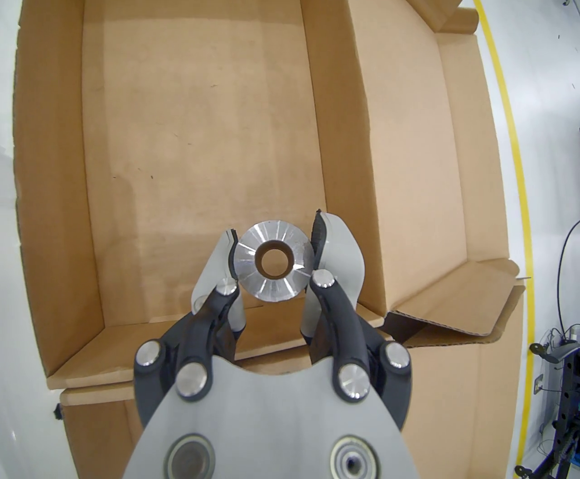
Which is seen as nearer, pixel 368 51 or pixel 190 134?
pixel 368 51

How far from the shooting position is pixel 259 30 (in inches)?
7.76

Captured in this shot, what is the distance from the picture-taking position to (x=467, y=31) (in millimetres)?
257

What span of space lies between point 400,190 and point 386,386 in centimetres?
14.3

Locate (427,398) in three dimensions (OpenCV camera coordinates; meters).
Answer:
(0.129, 0.149, 0.181)

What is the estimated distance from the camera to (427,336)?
14.5 cm

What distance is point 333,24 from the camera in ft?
0.538

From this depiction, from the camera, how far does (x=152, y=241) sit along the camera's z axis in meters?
0.179

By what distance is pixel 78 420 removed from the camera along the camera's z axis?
0.388ft

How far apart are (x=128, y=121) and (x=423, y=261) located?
0.276m

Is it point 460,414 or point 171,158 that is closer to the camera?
point 171,158

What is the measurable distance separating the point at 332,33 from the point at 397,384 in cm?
23.1

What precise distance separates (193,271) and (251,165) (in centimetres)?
10.6

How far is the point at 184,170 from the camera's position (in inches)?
7.27

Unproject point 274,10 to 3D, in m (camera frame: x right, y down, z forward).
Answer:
(-0.008, -0.217, 0.200)

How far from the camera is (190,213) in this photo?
0.185 metres

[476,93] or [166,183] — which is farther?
[476,93]

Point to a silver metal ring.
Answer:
[271,267]
